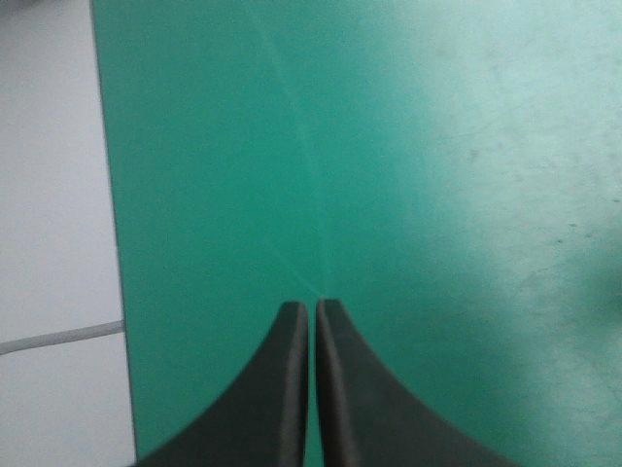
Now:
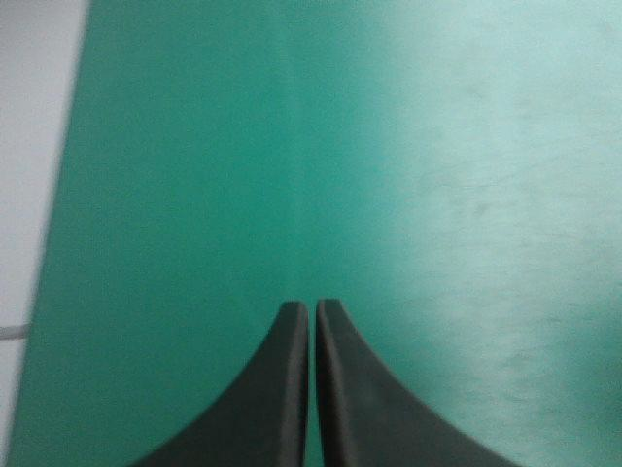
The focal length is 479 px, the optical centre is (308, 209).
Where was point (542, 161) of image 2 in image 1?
[518, 106]
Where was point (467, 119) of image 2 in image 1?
[446, 79]
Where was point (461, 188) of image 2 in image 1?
[447, 143]
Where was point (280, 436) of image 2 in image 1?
on the gripper
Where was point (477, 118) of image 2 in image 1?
[455, 77]
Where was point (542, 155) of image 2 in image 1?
[517, 100]
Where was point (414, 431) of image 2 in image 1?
on the gripper
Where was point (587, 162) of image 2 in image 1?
[558, 100]
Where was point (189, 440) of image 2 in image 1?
on the gripper
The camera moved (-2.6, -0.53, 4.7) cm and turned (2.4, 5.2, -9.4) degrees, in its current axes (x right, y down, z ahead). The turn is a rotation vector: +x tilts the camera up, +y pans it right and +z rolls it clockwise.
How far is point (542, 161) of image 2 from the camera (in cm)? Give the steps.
In image 1: (518, 106)
Lens distortion: small
Without the rotation = (518, 106) rotated by (-2.4, -5.2, 9.4) degrees = (479, 161)
Disparity in x = 479 − 542 = -63 px
Pixels from centre = 479 − 308 = 171 px
Depth = (focal length × move right − pixels from centre × move ahead) / disparity = (479 × (-2.6) − 171 × 4.7) / (-63) = (-1245.4 − 803.7) / (-63) = -2049.1 / (-63) = 32.5 cm
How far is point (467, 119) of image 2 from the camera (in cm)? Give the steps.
In image 1: (446, 79)
Lens distortion: small
Without the rotation = (446, 79) rotated by (-2.4, -5.2, 9.4) degrees = (416, 123)
Disparity in x = 416 − 467 = -51 px
Pixels from centre = 416 − 308 = 108 px
Depth = (focal length × move right − pixels from centre × move ahead) / disparity = (479 × (-2.6) − 108 × 4.7) / (-51) = (-1245.4 − 507.6) / (-51) = -1753 / (-51) = 34.4 cm
